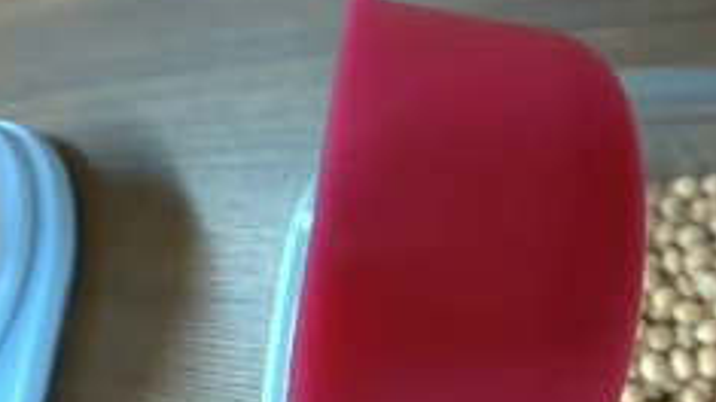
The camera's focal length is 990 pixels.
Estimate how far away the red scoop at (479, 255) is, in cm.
14.9
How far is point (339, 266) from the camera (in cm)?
13.5
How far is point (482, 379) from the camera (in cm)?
13.8
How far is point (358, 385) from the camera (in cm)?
13.3
